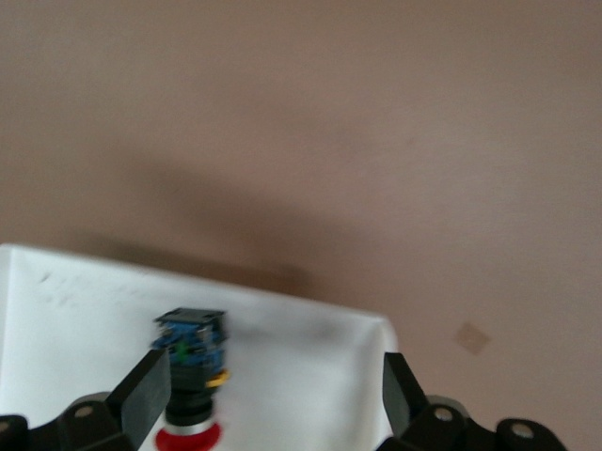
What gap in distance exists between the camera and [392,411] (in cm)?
13.0

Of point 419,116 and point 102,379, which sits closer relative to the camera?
point 102,379

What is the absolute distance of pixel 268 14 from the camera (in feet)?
1.123

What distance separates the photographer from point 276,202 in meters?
0.360

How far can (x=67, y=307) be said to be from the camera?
0.238 metres

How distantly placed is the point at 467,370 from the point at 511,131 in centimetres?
23.3

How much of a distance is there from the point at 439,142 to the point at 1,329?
1.216 feet

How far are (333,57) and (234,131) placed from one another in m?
0.117

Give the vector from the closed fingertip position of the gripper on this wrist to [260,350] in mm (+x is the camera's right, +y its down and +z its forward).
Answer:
(-17, 20, 70)

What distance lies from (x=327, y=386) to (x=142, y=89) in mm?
326

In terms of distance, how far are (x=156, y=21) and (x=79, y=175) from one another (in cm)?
17.5

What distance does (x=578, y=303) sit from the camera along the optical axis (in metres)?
0.339

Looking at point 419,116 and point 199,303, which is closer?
point 199,303

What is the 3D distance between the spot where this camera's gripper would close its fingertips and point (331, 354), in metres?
0.077

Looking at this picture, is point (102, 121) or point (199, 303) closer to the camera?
point (199, 303)

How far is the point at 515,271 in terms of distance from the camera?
0.342m

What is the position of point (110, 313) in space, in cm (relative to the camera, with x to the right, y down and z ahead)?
(-12.6, 5.7, 23.7)

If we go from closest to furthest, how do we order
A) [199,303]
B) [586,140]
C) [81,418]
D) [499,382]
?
[81,418] < [199,303] < [586,140] < [499,382]

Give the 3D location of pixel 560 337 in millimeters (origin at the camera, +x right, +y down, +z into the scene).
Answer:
(245, 106, 344)

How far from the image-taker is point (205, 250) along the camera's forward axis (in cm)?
37.3

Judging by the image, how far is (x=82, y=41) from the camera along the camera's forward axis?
1.197 ft

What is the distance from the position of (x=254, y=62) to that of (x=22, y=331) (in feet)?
0.948

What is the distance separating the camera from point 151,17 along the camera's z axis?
1.163ft

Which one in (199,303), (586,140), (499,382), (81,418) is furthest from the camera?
(499,382)

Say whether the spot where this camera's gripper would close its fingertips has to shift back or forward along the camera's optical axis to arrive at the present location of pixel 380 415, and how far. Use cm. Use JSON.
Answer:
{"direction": "forward", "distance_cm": 5.2}

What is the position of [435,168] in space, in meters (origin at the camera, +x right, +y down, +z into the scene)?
(0.124, -0.055, 0.341)

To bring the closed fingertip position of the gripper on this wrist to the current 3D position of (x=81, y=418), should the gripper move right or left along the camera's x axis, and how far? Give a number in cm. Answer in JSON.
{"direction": "left", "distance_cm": 5.2}
